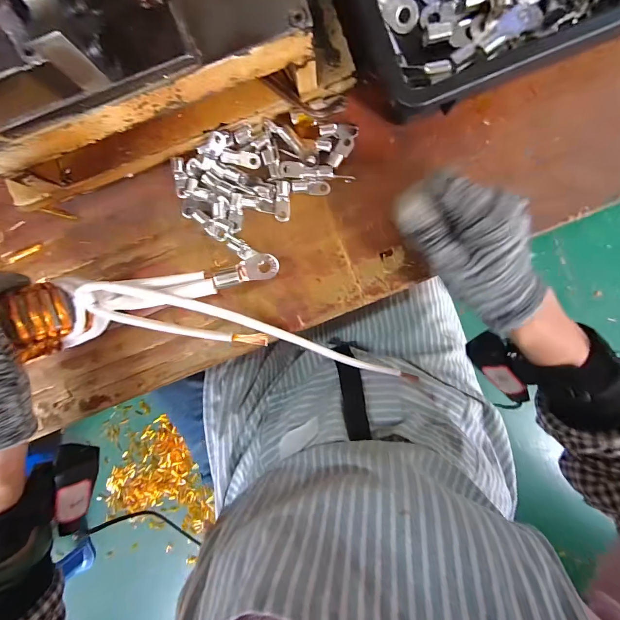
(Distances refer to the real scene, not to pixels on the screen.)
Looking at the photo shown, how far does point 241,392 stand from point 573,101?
42.6 centimetres

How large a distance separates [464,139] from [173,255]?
268 mm

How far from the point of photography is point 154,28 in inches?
8.06

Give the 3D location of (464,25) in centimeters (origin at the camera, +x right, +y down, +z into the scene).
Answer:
(12.5, -23.0, 27.7)

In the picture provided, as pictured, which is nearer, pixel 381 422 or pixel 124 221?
pixel 124 221

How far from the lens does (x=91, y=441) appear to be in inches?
39.38

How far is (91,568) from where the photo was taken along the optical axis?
1.023 m

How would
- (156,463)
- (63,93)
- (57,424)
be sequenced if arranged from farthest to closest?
(156,463) → (57,424) → (63,93)

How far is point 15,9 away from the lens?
174 mm

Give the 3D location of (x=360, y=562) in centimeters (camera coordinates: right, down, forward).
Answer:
(3.0, 14.9, 20.2)

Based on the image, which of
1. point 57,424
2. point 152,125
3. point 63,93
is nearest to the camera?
point 63,93

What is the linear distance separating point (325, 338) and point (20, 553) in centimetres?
40.8

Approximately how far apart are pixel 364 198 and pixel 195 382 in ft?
0.965

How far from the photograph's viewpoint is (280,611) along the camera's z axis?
165 mm

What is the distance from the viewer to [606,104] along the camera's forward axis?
10.77 inches

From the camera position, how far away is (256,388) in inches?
16.90

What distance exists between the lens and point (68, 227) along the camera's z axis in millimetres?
312

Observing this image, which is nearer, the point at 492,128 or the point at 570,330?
the point at 570,330

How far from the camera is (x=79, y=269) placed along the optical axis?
0.312 meters

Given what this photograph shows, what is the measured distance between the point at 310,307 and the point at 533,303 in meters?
0.168

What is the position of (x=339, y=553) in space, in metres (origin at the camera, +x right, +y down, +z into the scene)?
(0.018, 0.148, 0.208)

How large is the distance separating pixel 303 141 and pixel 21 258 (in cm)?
27.4
